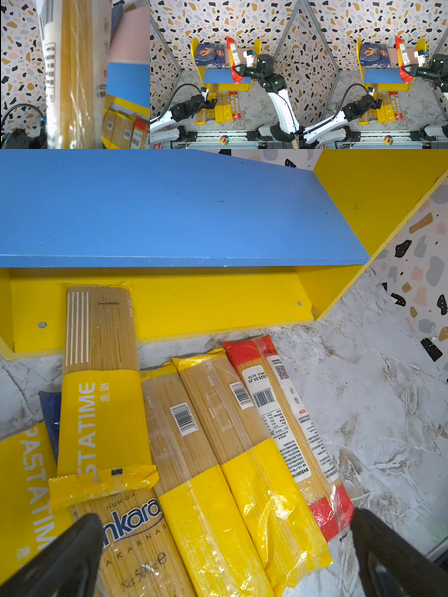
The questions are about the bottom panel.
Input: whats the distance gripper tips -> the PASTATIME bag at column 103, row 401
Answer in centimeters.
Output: 22.4 centimetres
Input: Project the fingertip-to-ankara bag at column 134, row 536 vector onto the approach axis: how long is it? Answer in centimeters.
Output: 10.0 centimetres
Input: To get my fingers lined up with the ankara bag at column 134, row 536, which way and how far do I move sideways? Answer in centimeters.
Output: left: 9.1 centimetres
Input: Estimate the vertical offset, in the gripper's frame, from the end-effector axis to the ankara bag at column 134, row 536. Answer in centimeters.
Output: down: 14.9 centimetres
